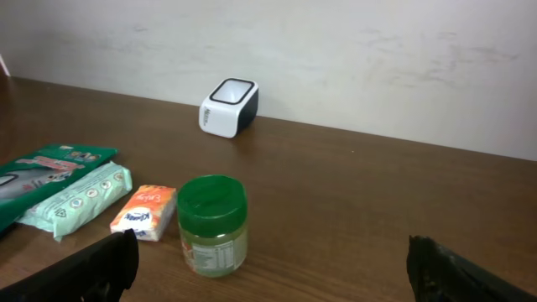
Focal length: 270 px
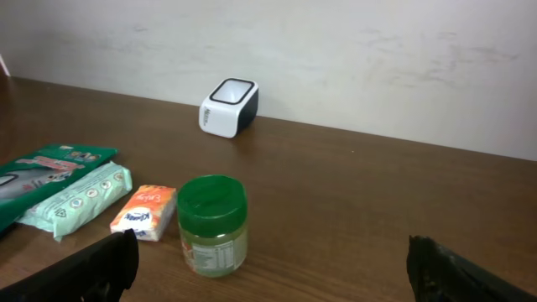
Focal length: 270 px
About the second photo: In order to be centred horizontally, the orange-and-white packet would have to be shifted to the right.
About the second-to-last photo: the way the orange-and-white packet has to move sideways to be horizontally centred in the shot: right.
